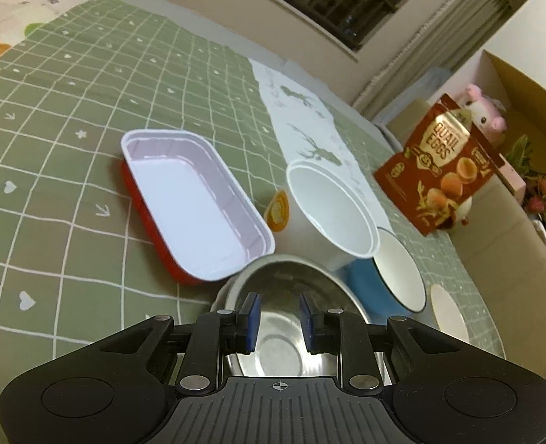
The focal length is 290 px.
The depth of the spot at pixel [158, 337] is 7.8 cm.
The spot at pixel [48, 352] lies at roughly 13.3 cm from the camera.
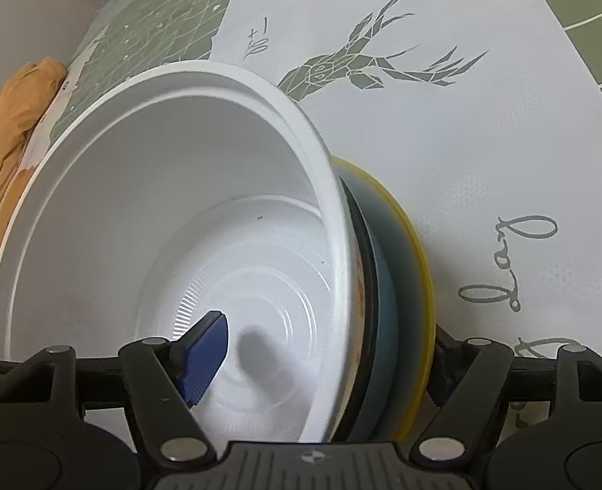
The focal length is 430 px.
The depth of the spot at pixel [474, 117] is 19.3 cm.
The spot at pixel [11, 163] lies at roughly 99.3 cm from the camera.
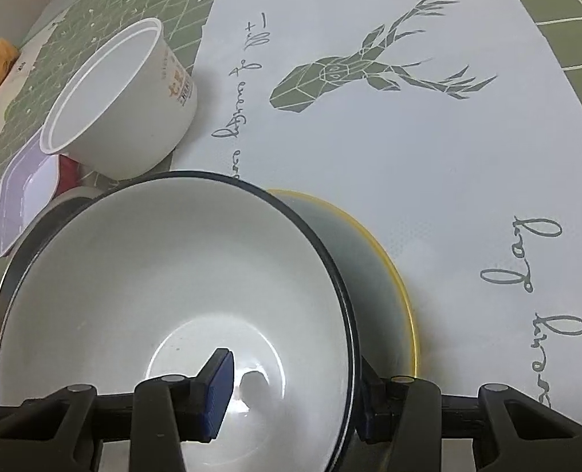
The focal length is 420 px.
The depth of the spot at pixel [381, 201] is 23.4 cm.
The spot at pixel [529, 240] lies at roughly 18.5 cm from the camera.
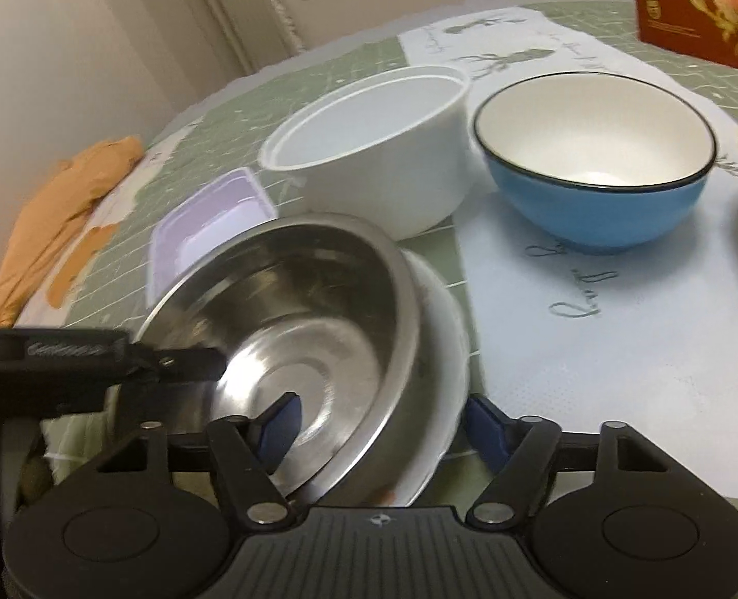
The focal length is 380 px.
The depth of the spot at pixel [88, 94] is 100.3 cm.
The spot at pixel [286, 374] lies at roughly 18.1 cm from the camera.
